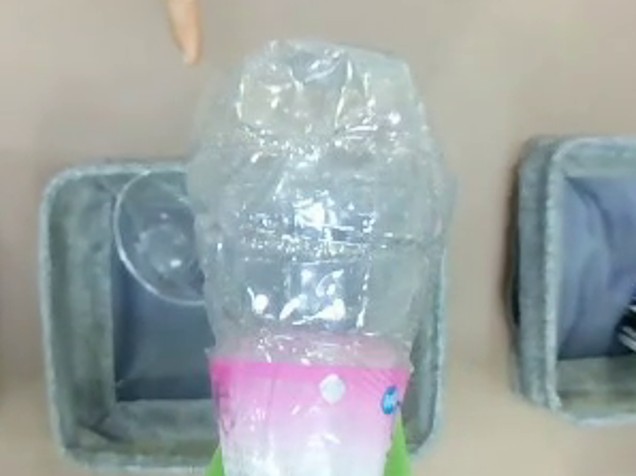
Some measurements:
sensor-to-point at 33,408 distance (centimetres): 60
measured depth of the point at 628,159 (centimetres): 59
the point at 592,376/the point at 60,336 farther from lens: point at 592,376
